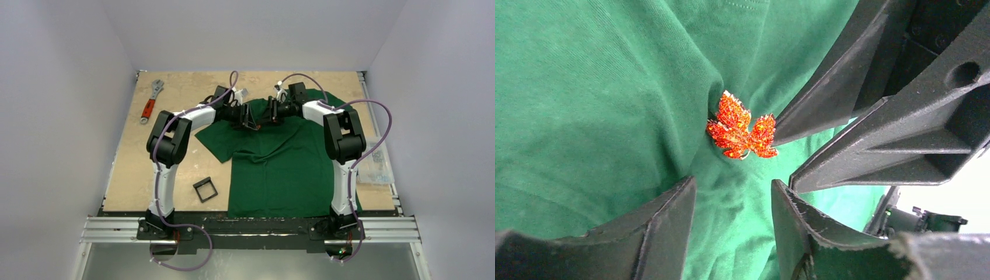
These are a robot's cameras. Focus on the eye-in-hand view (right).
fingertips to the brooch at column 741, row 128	1.3 inches
